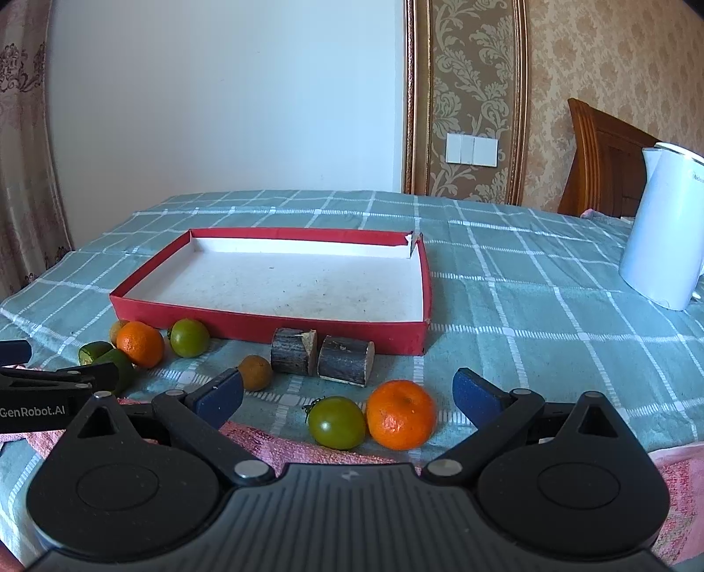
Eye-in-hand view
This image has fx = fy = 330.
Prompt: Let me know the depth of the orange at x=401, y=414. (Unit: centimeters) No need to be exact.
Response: 17

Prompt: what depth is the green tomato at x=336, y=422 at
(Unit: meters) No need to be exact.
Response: 0.17

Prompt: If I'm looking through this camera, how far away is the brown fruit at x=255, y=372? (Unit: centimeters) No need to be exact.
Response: 22

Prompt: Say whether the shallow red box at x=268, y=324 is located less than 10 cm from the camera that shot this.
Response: No.

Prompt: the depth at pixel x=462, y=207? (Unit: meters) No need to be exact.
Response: 0.63

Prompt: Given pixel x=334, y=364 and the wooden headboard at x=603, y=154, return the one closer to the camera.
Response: pixel x=334, y=364

